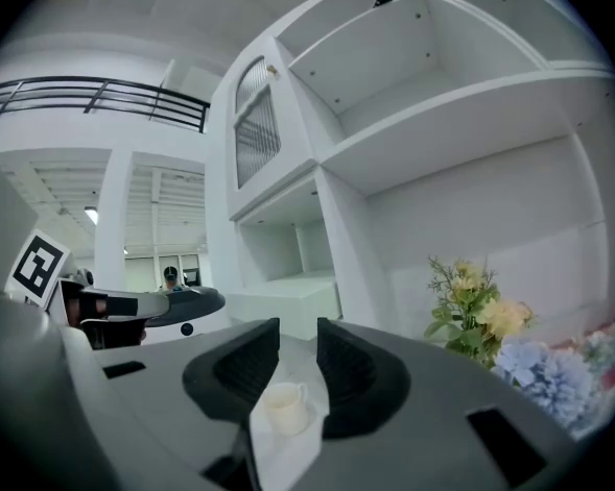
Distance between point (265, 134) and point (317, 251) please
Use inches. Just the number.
14.3
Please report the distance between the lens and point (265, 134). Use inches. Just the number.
11.7
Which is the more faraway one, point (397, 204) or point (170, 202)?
point (170, 202)
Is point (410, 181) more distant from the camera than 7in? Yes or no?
yes
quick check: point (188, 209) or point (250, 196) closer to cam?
point (250, 196)
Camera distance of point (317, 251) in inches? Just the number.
20.1
